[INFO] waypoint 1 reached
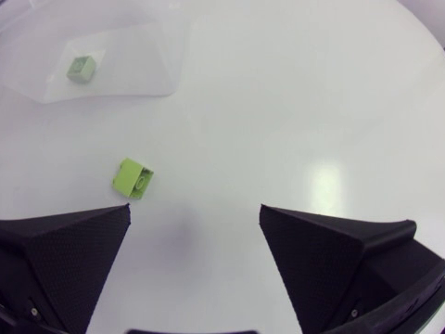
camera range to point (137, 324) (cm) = 17.2
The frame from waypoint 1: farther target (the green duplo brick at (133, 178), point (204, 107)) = point (204, 107)
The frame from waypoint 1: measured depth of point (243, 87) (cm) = 21.9
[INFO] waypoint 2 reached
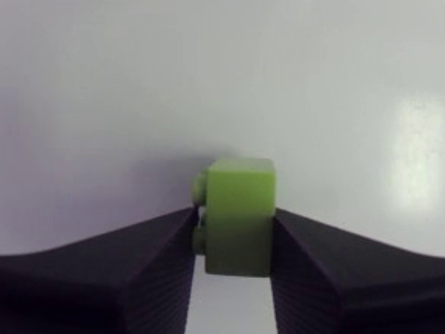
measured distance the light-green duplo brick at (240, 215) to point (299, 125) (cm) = 6.0
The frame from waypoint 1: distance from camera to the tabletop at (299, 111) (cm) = 21.4
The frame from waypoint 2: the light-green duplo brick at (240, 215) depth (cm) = 9.8
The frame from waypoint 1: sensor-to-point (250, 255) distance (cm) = 18.8
